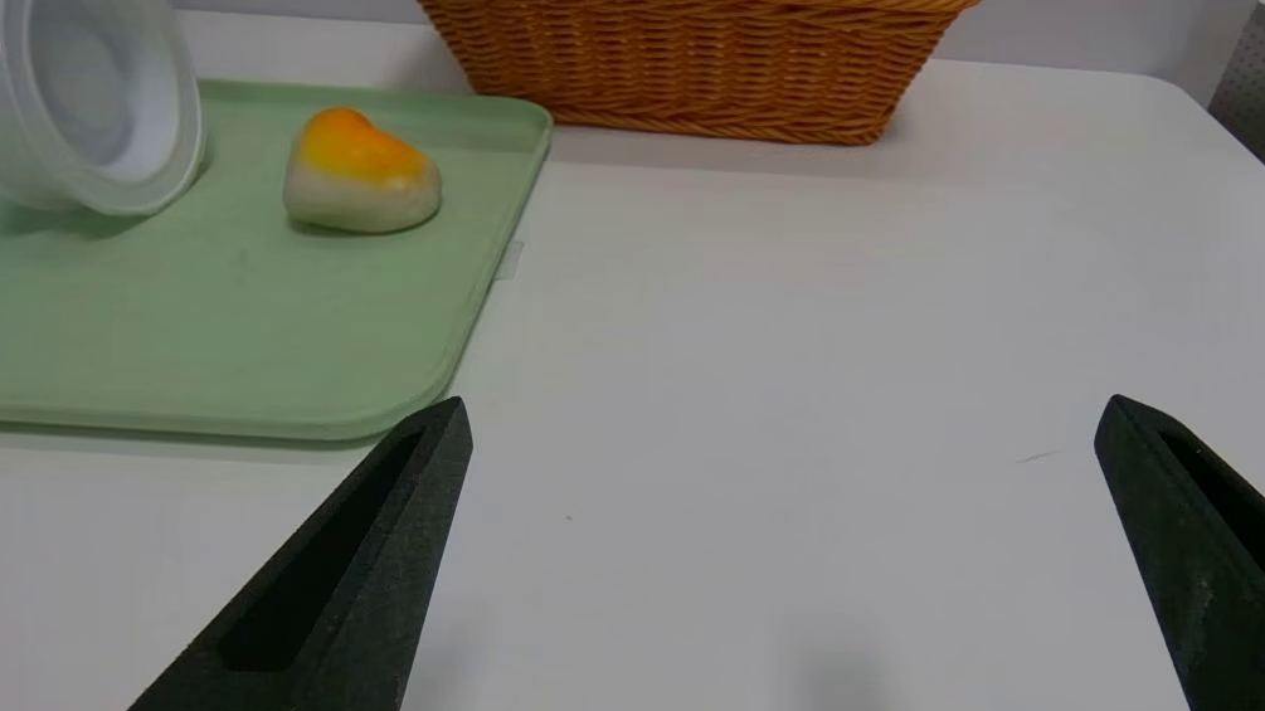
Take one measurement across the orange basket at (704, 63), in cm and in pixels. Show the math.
Physical span ~ 23.6 cm
Edges: (465, 72), (916, 72)
Apparent span = 916 - 465 = 451 px
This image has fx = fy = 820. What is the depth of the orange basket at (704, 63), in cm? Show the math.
Depth = focal length * physical span / apparent span = 820 * 23.6 / 451 = 42.9 cm
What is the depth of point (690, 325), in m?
0.315
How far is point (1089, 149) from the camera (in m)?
0.463
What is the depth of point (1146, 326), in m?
0.332
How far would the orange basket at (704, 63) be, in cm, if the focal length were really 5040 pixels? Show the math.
Depth = focal length * physical span / apparent span = 5040 * 23.6 / 451 = 263.7 cm
